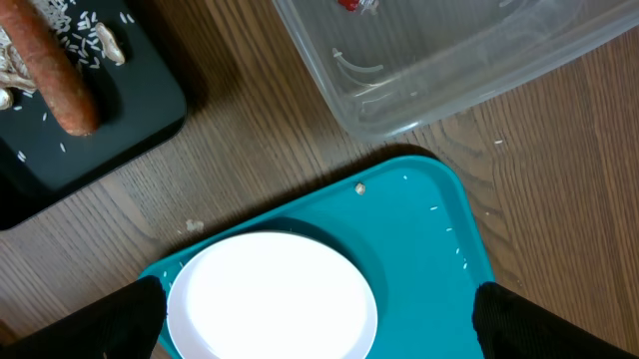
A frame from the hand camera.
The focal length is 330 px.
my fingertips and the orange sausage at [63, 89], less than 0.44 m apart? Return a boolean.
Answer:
True
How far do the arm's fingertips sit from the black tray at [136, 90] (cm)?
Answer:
Around 22.3 cm
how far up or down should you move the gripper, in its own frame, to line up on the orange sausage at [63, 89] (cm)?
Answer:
3.3 cm up
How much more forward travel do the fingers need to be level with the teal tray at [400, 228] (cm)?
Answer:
Around 16.6 cm
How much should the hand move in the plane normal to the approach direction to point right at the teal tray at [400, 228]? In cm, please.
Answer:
7.0 cm right / 9.0 cm down
